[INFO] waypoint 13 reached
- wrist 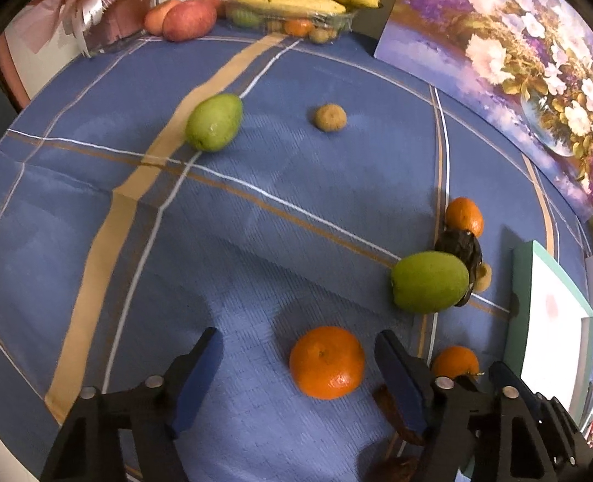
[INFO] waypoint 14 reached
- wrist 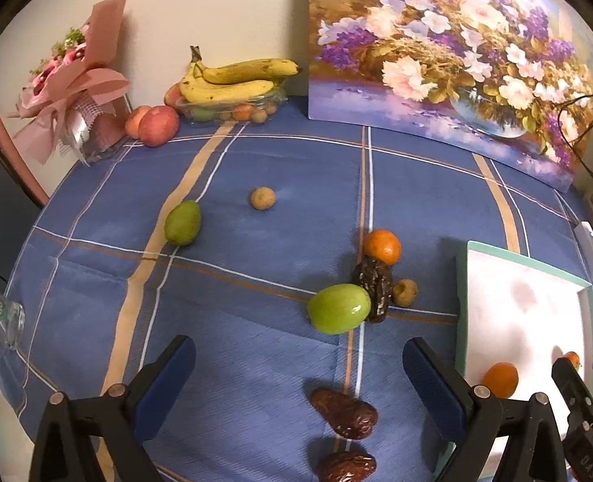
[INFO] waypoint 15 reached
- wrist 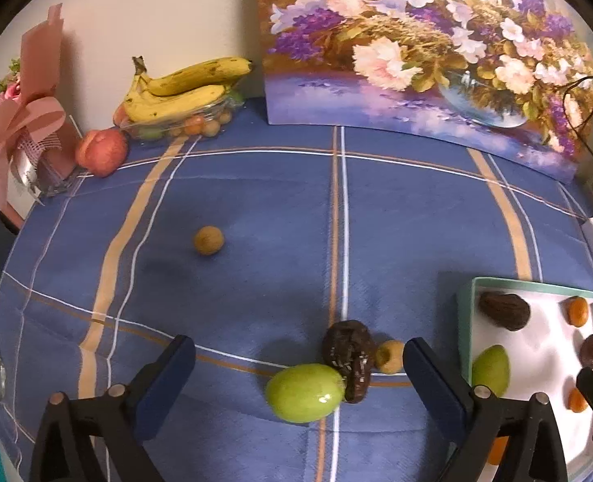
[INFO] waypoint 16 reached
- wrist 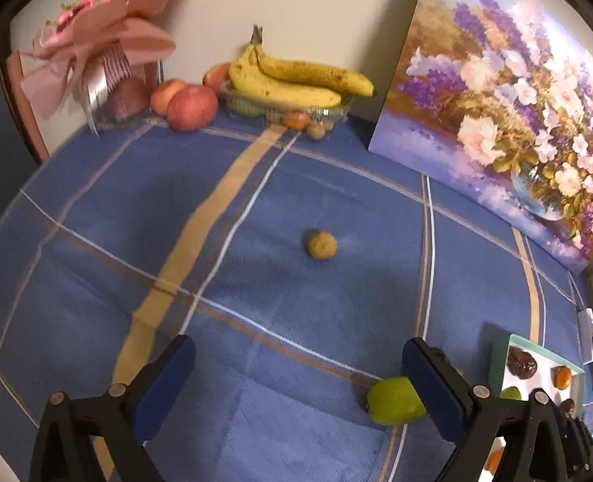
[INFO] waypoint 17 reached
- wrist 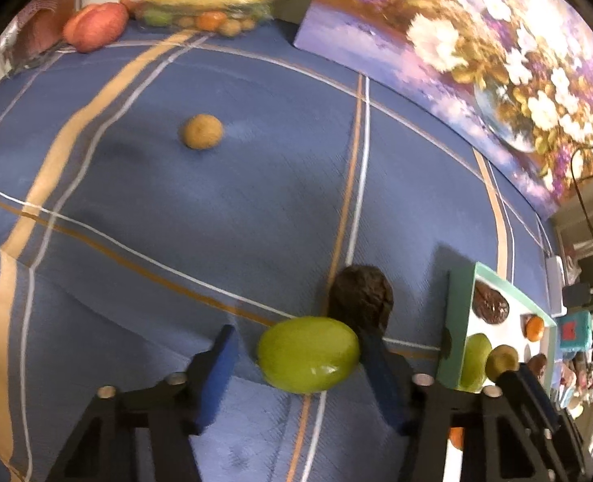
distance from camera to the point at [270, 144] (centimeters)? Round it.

17 cm

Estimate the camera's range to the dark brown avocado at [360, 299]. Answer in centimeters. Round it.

12 cm

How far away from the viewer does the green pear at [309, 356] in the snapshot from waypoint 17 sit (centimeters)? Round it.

10 cm

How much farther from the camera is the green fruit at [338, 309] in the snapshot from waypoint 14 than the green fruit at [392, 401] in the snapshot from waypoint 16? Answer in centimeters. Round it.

4 cm

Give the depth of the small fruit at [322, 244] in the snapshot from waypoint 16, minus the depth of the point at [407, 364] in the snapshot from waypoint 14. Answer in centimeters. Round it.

12 cm

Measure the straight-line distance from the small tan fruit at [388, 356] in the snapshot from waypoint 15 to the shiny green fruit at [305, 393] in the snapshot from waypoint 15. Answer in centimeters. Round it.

6 cm

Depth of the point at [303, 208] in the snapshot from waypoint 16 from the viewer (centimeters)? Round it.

26 cm

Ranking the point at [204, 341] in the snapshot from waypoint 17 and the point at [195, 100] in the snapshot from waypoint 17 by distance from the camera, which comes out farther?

The point at [195, 100] in the snapshot from waypoint 17

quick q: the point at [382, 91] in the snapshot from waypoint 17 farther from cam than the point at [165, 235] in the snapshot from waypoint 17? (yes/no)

Yes

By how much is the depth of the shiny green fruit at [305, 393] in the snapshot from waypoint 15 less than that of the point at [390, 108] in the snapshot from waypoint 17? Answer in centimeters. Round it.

12 cm

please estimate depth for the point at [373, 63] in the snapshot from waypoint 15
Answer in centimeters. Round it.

24 cm

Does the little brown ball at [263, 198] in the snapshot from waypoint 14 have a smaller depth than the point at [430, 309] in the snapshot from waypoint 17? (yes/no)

No

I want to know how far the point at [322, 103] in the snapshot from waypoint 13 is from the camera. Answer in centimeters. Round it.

21 cm

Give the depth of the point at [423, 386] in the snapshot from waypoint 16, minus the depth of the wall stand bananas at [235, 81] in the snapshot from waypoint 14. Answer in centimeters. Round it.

-28 cm

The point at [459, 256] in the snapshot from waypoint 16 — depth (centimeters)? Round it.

25 cm

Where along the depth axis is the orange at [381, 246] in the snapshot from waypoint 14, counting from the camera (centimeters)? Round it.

22 cm

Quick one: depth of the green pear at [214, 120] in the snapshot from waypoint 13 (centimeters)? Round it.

15 cm

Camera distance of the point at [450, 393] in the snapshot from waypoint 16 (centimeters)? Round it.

6 cm

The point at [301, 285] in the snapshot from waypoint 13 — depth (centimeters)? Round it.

15 cm

